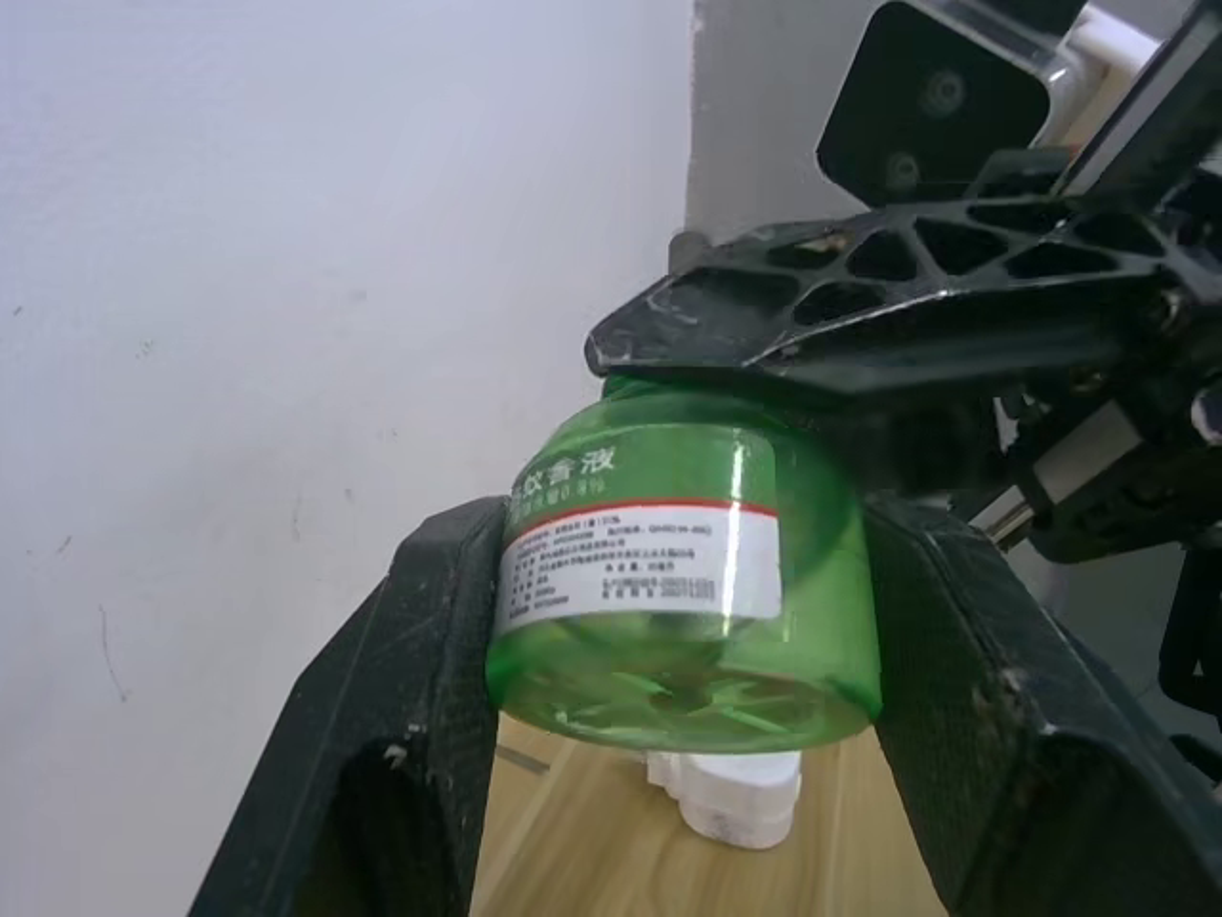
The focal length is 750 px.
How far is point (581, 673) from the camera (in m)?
0.071
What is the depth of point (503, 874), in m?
0.338
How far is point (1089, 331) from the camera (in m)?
0.088
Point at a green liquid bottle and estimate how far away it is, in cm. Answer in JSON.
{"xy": [684, 600], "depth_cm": 6.7}
